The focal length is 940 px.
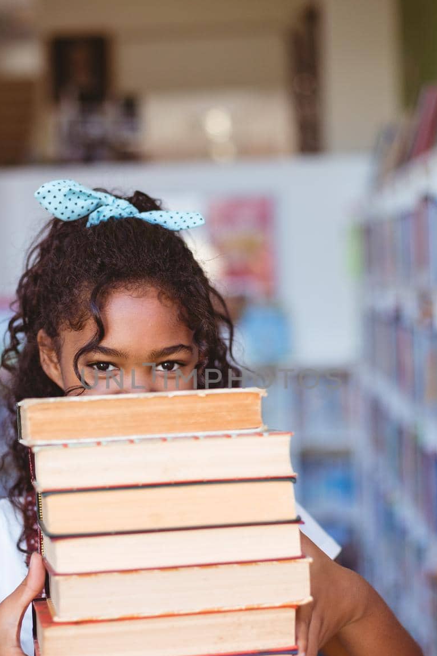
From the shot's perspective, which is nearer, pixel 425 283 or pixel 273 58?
pixel 425 283

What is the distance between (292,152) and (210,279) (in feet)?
25.8

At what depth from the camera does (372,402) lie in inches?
177

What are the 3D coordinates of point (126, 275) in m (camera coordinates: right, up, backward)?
(-0.11, 0.06, -1.13)

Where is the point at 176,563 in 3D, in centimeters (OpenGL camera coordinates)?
(-4, -20, -81)

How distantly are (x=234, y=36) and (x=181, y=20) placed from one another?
0.61 metres

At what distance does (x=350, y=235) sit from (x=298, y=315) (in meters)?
0.55

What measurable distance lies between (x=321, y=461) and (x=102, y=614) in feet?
15.0

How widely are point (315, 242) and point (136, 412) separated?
4749 mm

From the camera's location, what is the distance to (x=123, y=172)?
543cm

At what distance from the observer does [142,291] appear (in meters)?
1.12

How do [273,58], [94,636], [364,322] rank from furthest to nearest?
[273,58] > [364,322] > [94,636]

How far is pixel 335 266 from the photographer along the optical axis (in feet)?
18.0

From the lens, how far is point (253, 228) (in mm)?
5500

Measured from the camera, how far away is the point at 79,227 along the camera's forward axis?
48.3 inches

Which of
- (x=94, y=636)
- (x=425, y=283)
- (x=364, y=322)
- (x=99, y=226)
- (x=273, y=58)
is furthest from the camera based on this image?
(x=273, y=58)

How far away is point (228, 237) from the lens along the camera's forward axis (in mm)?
5488

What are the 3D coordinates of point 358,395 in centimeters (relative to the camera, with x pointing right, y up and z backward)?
(77, -37, -514)

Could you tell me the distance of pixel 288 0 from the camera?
400 inches

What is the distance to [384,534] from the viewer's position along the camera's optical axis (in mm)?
4166

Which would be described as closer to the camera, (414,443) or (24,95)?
(414,443)

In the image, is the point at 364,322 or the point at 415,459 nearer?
the point at 415,459

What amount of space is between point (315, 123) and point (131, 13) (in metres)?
3.42
